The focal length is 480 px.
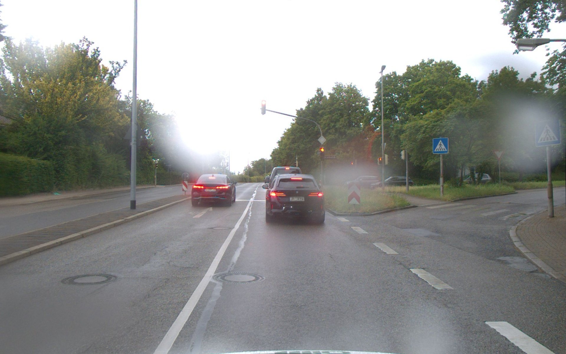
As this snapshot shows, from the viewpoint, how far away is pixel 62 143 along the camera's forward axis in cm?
3324

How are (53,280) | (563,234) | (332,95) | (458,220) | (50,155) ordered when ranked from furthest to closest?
(332,95), (50,155), (458,220), (563,234), (53,280)

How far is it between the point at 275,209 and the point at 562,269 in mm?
8057

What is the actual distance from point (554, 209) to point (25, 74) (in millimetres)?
33765

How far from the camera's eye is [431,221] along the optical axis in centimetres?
1561

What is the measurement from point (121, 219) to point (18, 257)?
667cm

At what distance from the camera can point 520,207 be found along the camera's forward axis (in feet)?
69.4

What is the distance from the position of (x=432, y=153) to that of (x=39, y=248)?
2446 cm

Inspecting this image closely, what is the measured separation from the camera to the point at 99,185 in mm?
40585

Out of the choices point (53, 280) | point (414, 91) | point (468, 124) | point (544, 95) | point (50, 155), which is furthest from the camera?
point (414, 91)

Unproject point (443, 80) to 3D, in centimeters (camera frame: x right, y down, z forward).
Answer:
(1853, -1065, 5669)

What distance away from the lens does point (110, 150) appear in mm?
49690

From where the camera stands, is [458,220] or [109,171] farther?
[109,171]

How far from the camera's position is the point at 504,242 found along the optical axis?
10.9 m

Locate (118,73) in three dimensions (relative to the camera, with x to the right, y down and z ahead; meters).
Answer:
(-13.90, -7.90, 39.00)

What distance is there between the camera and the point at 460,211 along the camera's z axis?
1907cm

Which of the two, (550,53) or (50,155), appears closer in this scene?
(550,53)

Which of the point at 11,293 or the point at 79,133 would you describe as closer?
the point at 11,293

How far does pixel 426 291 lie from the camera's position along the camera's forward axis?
6461 millimetres

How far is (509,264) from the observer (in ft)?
28.5

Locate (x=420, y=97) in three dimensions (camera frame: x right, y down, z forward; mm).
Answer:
(15031, -8249, 53708)

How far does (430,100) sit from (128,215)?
46239mm

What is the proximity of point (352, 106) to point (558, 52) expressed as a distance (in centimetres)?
5609
